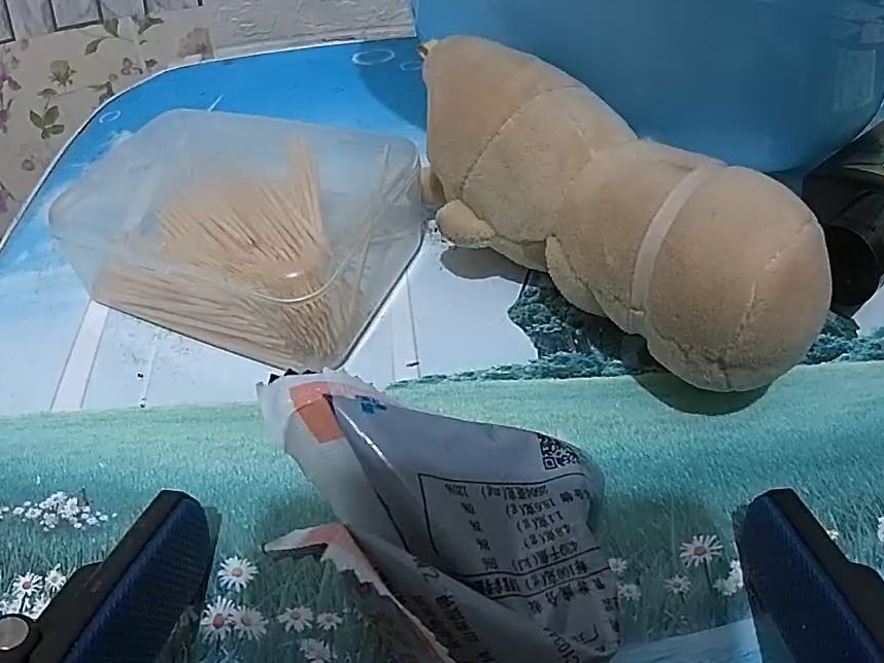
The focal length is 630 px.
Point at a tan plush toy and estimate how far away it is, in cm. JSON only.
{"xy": [701, 254], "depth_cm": 10.9}
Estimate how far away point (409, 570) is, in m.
0.079
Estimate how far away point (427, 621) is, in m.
0.077
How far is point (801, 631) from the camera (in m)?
0.078
